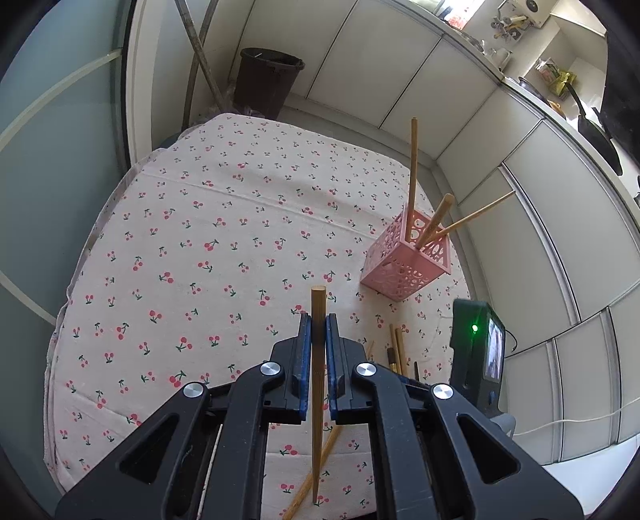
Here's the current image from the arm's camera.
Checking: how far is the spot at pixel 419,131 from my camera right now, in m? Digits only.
1.108

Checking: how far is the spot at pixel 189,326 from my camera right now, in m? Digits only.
0.215

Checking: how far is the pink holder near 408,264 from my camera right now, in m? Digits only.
0.273

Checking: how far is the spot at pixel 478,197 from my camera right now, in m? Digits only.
0.919

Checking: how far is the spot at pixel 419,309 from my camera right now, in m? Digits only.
0.347

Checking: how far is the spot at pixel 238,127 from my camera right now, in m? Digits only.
0.407

